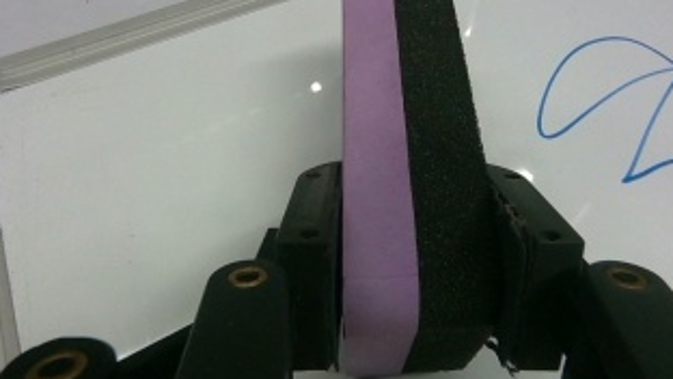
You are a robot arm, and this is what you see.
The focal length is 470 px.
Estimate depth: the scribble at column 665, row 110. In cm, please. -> around 15.9 cm
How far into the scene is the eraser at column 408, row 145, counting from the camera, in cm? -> around 8.3 cm
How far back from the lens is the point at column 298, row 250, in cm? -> around 7.1 cm
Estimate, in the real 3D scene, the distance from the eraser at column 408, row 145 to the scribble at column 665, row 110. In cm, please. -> around 13.1 cm
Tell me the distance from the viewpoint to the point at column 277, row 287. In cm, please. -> around 6.8 cm
